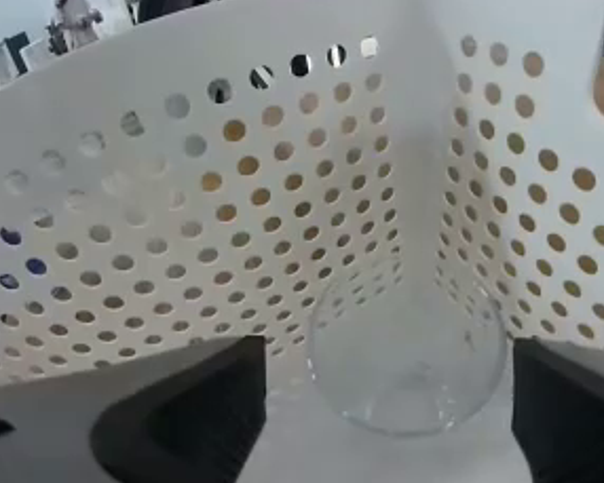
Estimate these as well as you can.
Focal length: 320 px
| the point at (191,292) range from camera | 158 millimetres |
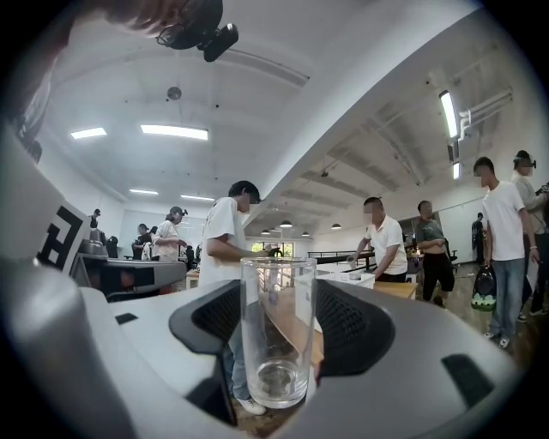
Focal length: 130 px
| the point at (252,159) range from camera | 3563 millimetres |
